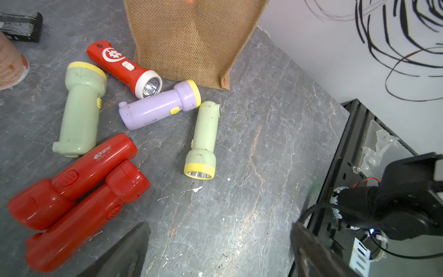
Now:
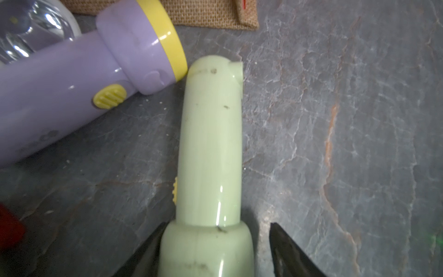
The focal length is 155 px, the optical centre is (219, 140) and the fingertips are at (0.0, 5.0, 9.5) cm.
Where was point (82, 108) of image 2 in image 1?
[166, 112]
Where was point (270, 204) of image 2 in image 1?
[228, 159]
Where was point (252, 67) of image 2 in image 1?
[225, 105]
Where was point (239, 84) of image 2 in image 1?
[218, 111]
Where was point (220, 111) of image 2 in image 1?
[210, 118]
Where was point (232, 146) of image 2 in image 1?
[214, 130]
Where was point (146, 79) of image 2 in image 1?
[187, 106]
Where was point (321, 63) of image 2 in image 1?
[256, 107]
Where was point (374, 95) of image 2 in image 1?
[279, 123]
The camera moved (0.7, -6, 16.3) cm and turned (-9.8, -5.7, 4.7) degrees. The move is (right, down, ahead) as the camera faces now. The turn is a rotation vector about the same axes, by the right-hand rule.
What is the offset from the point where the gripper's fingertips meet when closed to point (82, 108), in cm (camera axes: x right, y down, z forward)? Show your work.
Same point in image 1: (166, 112)
Lens distortion: small
Corrected for the turn = (166, 112) rotated by (9.8, 5.7, -4.7) degrees = (178, 89)
Parallax in x = 178 - 82 = 96 px
Pixels from centre = 178 - 219 = -41 px
Depth = (focal length * move right - pixels from centre * move ahead) / parallax = (155 * 0.7 - (-41) * 16.3) / 96 = (108.5 - (-668.3)) / 96 = 776.8 / 96 = 8.1 cm
Right of the camera = (x - centre x) * depth / focal length = (82 - 219) * 8.1 / 155 = -7.2 cm
Down from the camera = (y - centre y) * depth / focal length = (108 - 140) * 8.1 / 155 = -1.7 cm
From the fingertips = (right, down, depth) - fingertips = (-7.2, -1.7, 8.1) - (0.0, 5.0, 9.5) = (-7.2, -6.7, -1.4) cm
Between the fingers? no
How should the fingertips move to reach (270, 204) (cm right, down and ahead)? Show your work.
Same point in image 1: (228, 159)
Lens distortion: small
Corrected for the turn = (228, 159) rotated by (9.8, 5.7, -4.7) degrees = (244, 131)
Parallax in y = 131 - 204 = -73 px
Pixels from centre = 131 - 140 = -9 px
Depth = (focal length * move down - pixels from centre * move ahead) / parallax = (155 * (-6) - (-9) * 16.3) / (-73) = (-930 - (-146.7)) / (-73) = -783.3 / (-73) = 10.7 cm
Right of the camera ~ 3.5 cm
Down from the camera ~ 4.2 cm
From the fingertips = (right, down, depth) - fingertips = (3.5, 4.2, 10.7) - (0.0, 5.0, 9.5) = (3.5, -0.8, 1.2) cm
Between the fingers? maybe
